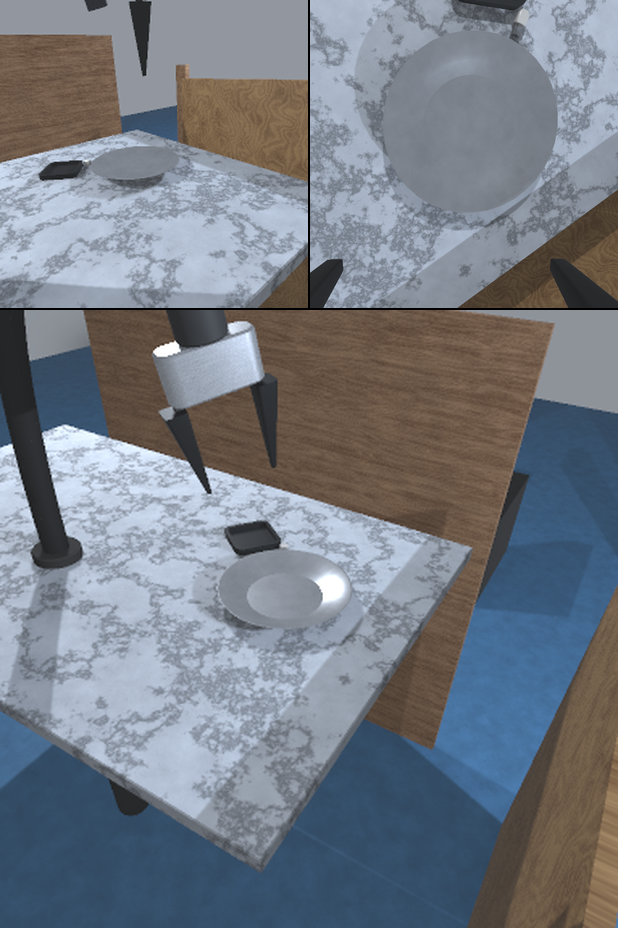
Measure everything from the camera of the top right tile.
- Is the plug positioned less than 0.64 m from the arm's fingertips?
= Yes
